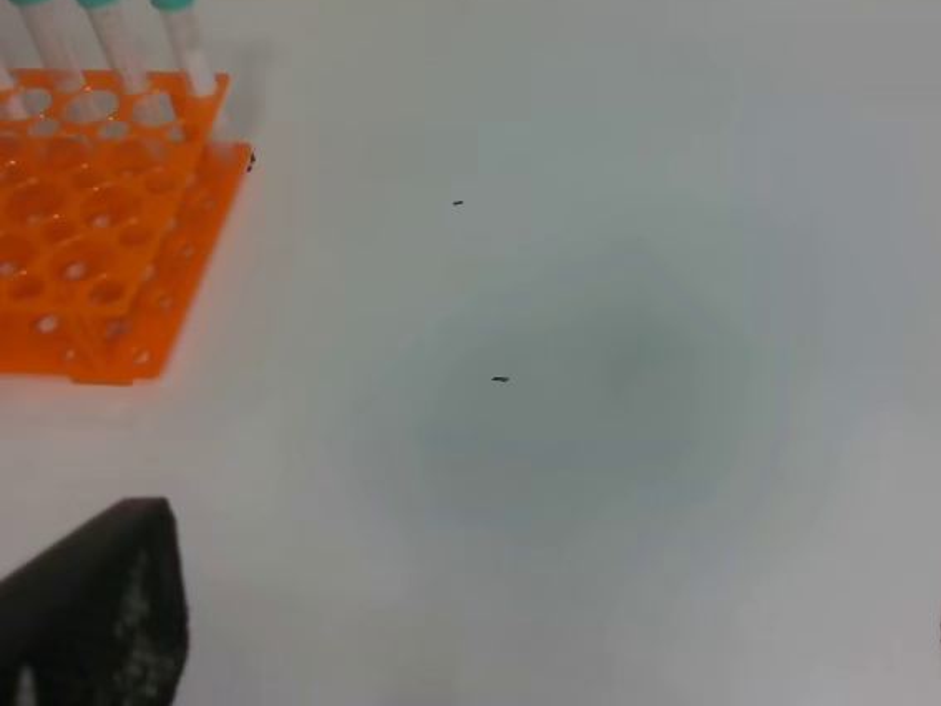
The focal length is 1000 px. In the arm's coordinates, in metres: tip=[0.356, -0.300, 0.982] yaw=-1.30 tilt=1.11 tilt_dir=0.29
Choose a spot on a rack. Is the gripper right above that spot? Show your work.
Rack: pixel (100, 240)
Where the gripper would land: below the image
Offset right in the image ~ -0.205 m
Offset up in the image ~ 0.273 m
Image right, in the arm's axes = (cos(yaw), sin(yaw)) = (cos(-1.30), sin(-1.30)) = (0.267, -0.964)
Image up, in the arm's axes = (-sin(yaw), cos(yaw)) = (0.964, 0.267)
Move = offset right * image right + offset up * image up = -0.205 * (0.267, -0.964) + 0.273 * (0.964, 0.267) = (0.208, 0.271) m
New position = tip + move = (0.356, -0.300) + (0.208, 0.271) = (0.564, -0.029) m
Distance to move = sqrt(0.208**2 + 0.271**2) = 0.342 m
Lined up (within 0.02 m)? 0.342 >= 0.02, so no
